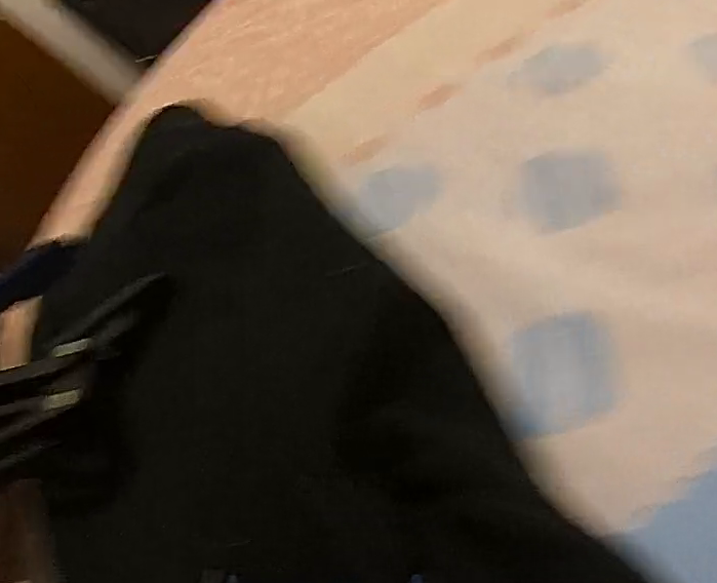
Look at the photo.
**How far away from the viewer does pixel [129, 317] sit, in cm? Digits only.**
23.7

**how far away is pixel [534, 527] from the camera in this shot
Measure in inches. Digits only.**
4.3

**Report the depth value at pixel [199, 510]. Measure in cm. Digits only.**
16.8

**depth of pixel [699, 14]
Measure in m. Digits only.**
0.194

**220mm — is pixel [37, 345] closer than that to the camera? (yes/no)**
No.

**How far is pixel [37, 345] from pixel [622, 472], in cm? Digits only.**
27.9

